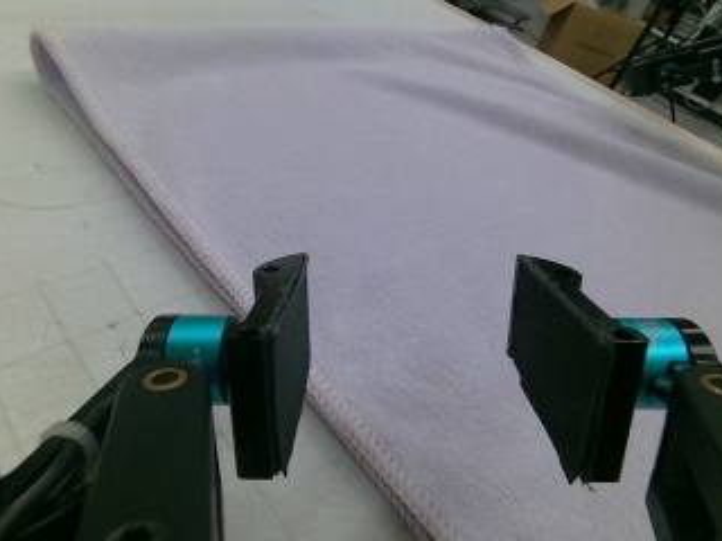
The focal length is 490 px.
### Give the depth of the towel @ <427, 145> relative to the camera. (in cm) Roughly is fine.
about 28 cm

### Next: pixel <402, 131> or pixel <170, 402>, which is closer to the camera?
pixel <170, 402>

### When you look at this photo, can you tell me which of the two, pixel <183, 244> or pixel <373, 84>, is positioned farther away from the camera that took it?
pixel <373, 84>

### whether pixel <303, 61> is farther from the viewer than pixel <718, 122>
no

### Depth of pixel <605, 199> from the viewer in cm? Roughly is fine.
about 29 cm

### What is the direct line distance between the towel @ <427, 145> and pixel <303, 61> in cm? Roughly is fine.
about 11 cm

